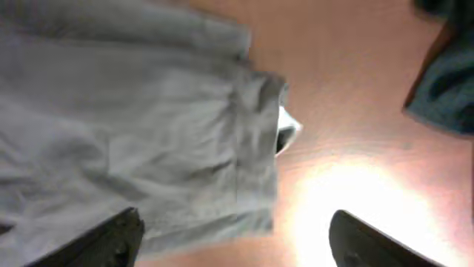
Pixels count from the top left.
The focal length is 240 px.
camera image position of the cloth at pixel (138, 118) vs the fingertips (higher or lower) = higher
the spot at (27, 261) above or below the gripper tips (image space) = below
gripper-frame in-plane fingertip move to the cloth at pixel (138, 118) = left 0.124 m, down 0.039 m
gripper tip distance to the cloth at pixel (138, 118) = 0.249 m
